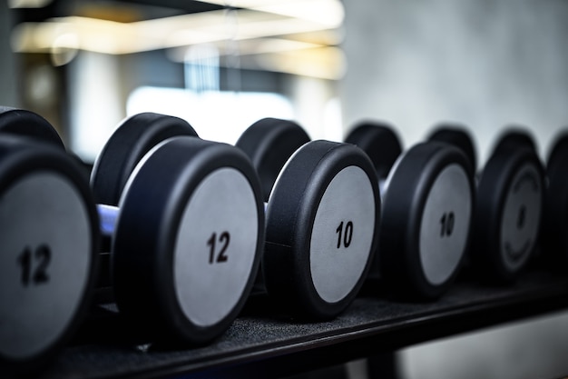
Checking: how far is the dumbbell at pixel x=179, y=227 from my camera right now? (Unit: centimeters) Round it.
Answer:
81 cm
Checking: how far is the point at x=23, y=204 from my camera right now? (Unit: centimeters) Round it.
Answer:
74 cm
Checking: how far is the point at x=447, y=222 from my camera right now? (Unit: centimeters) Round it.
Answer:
105 cm
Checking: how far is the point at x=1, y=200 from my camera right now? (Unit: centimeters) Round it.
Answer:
72 cm
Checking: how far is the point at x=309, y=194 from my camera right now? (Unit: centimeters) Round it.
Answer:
91 cm
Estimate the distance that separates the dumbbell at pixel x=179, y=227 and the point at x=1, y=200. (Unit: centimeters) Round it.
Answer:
14 cm
